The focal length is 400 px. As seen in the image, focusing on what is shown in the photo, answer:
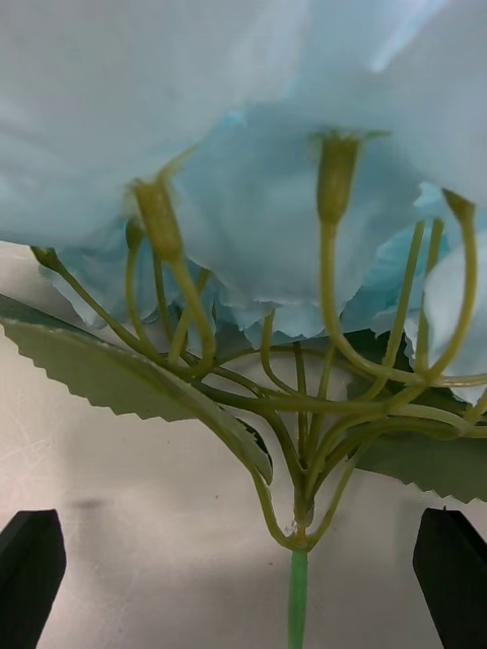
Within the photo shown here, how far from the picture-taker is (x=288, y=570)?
0.398 ft

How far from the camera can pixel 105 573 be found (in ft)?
0.389

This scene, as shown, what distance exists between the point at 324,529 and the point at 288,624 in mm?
33

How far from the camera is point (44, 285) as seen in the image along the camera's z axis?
0.369 ft

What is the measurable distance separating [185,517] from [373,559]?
6.0 cm

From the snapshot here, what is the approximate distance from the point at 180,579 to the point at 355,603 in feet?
0.182

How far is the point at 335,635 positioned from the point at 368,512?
41 millimetres

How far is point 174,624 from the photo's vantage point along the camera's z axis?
0.121 meters

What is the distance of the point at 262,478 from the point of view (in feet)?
0.391

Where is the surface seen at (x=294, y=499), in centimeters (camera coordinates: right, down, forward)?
(1.6, 5.2, 11.8)

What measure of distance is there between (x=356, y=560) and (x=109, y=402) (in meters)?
0.090

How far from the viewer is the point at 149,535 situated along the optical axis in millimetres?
119

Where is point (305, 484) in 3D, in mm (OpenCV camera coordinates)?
(18, 45, 112)

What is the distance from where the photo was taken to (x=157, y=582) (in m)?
0.120

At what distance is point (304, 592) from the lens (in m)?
0.122

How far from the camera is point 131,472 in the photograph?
0.117 meters

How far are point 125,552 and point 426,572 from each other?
8.4 cm

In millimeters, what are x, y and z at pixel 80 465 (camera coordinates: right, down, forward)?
(-47, 42, 116)
